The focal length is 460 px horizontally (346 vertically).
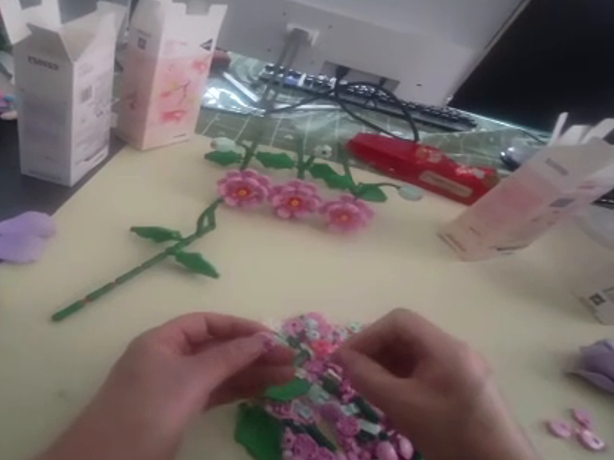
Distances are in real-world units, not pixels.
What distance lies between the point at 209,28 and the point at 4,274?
377mm

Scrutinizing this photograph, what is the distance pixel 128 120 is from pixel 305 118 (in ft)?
1.089

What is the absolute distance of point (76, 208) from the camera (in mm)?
425

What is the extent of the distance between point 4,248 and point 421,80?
2.231 ft

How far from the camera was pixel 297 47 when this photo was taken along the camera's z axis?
69.3cm

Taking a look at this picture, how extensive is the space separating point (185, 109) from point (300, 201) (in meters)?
0.214

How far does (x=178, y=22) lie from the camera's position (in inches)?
16.66

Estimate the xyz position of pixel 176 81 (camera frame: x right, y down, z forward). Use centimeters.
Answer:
(-14.7, -22.3, 48.7)

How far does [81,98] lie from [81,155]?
8.7cm

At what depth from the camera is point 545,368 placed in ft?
1.574

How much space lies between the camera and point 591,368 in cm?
47.3

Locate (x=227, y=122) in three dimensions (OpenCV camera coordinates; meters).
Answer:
(-0.121, -0.216, 0.668)

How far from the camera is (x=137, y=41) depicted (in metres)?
0.435

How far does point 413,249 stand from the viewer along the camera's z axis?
55.8cm

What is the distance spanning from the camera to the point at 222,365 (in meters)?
0.271

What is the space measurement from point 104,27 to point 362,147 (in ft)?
1.383

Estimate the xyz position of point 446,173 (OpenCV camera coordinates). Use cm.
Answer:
(19.0, -10.7, 65.8)

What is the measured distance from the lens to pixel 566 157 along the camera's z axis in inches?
18.07
